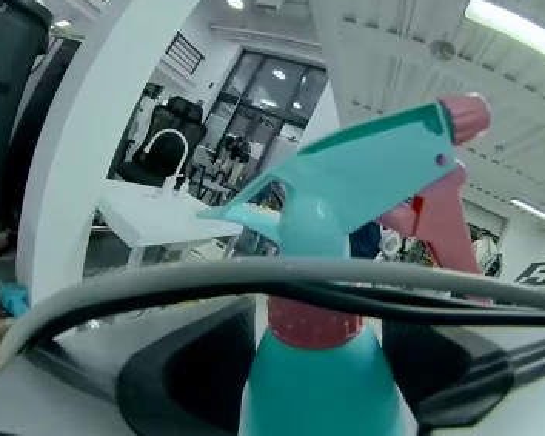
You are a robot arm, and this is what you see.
**What's the camera depth reading for the spot at pixel [157, 59]?**
0.7 metres

**What's the z-distance of the spot at pixel [156, 93] from the camera?**
6.2 metres

**distance camera the spot at pixel [199, 181]**
2.5 metres

**I want to know how far the spot at pixel [522, 108] is from the camera.**
1.3 metres

**Can you see whether the spot at pixel [424, 26] or the spot at pixel [314, 322] is farther from the camera?**
The spot at pixel [424, 26]

**quick q: the spot at pixel [203, 40] under 3 metres from the cam?**
No

**Distance of the spot at pixel [156, 93] relative to the spot at pixel [424, 26]?**
7.2 metres

